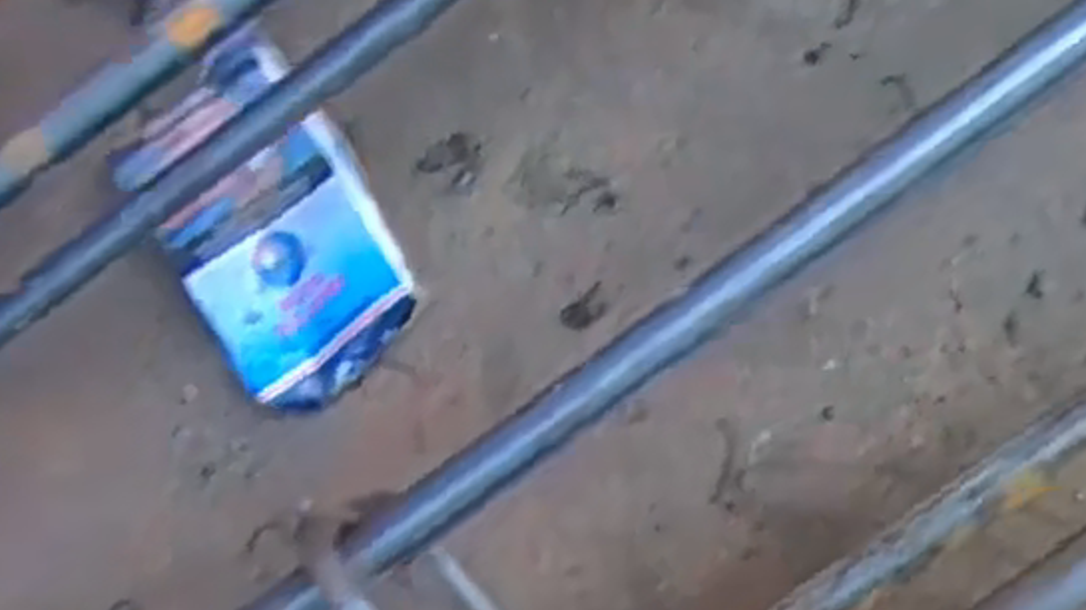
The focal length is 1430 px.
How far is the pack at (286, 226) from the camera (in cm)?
38.8
